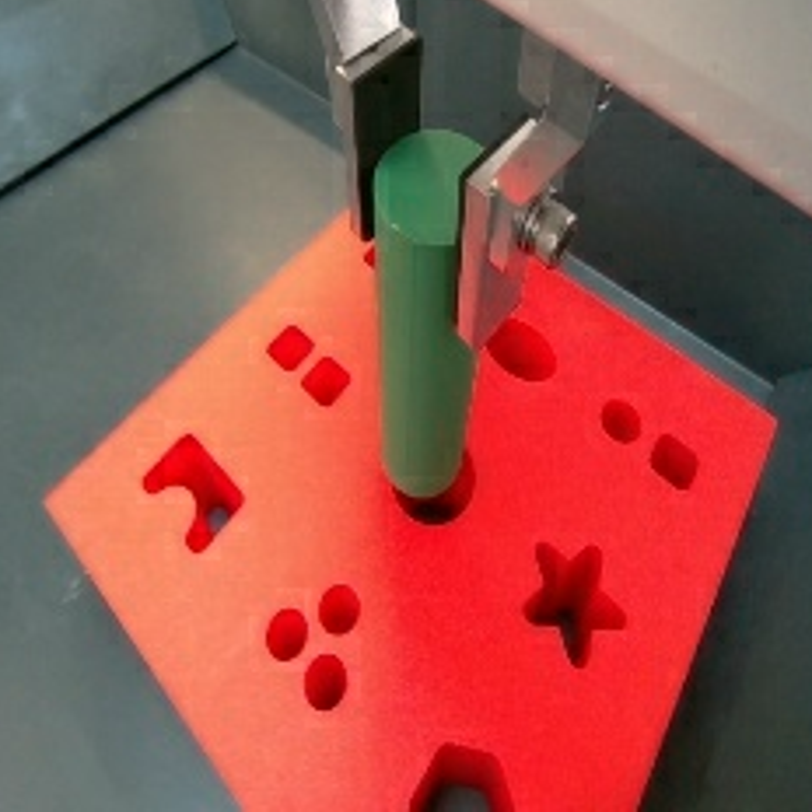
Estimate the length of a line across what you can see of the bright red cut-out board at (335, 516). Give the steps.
Physical size ≈ 24.7 cm
Opposite edges: (113, 435), (695, 649)
Apparent size = √((695 − 113)² + (649 − 435)²) = 620 px
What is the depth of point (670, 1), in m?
0.07
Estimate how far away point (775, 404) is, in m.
0.30
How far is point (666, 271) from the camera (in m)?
0.33
